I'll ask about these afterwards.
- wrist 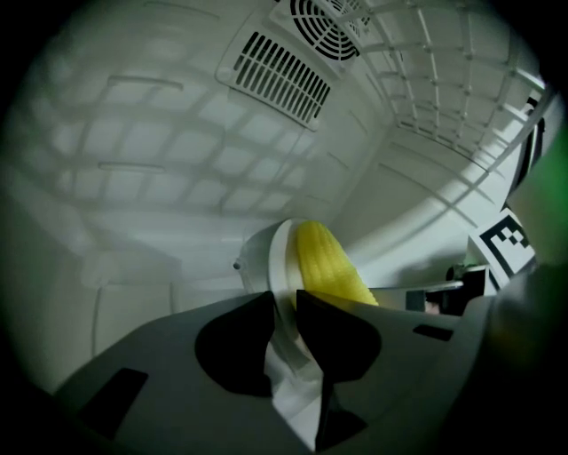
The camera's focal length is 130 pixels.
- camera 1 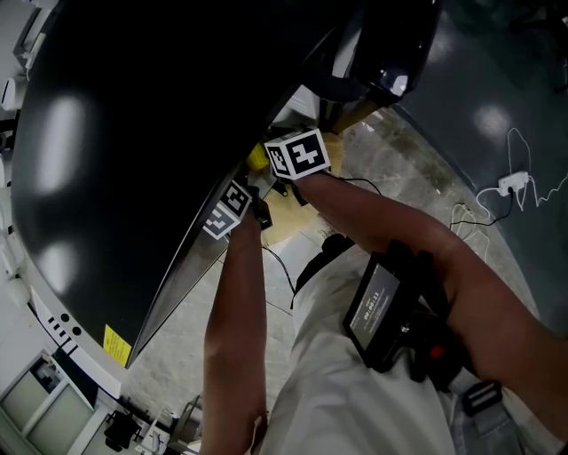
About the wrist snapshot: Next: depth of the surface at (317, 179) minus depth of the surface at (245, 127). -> about 7.7 cm
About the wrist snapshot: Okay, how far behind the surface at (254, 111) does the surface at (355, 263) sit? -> about 11.7 cm
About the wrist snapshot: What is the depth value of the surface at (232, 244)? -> about 14.1 cm
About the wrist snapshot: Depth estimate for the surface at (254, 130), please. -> about 9.9 cm
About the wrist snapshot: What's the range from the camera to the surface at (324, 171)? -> about 16.9 cm
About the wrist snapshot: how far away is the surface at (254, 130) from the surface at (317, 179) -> about 10.2 cm
